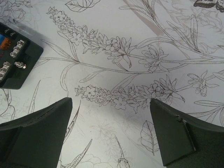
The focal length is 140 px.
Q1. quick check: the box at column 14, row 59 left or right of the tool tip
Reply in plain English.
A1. Should be left.

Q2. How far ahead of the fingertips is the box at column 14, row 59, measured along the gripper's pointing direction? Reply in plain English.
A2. About 81 millimeters along the axis.

